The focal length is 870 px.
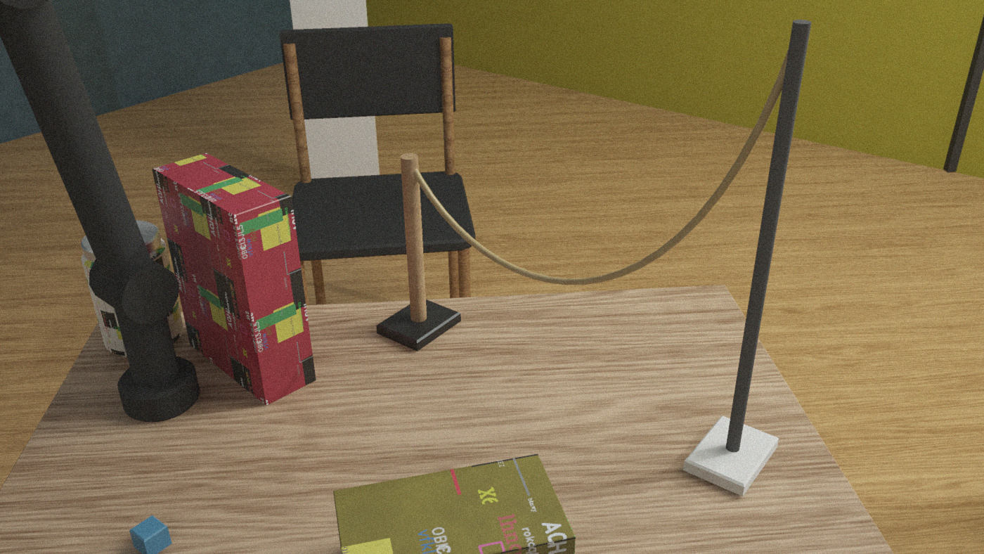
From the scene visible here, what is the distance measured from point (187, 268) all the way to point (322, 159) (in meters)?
2.256

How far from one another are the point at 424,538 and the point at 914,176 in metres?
3.325

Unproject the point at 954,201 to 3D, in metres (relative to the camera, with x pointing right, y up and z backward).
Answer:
(1.719, 0.281, -3.230)

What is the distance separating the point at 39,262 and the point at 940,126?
336.2 cm

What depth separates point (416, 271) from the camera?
989mm

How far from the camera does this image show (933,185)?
3.361 metres

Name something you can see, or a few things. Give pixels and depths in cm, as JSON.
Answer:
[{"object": "box", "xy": [237, 273], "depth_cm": 84.2}]

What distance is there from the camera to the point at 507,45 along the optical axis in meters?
4.600

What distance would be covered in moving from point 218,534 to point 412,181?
1.321 feet

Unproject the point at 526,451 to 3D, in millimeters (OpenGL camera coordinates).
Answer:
(34, -169, -846)

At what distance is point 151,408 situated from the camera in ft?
2.876

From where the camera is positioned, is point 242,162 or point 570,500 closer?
point 570,500

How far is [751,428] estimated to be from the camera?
2.784 ft

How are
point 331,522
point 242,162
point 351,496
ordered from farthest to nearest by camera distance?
1. point 242,162
2. point 331,522
3. point 351,496

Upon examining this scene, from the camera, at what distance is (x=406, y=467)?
82.7 centimetres

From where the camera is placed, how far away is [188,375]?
90.1cm

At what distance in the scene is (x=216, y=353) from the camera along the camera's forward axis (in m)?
0.960

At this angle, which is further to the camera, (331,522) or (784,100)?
(331,522)
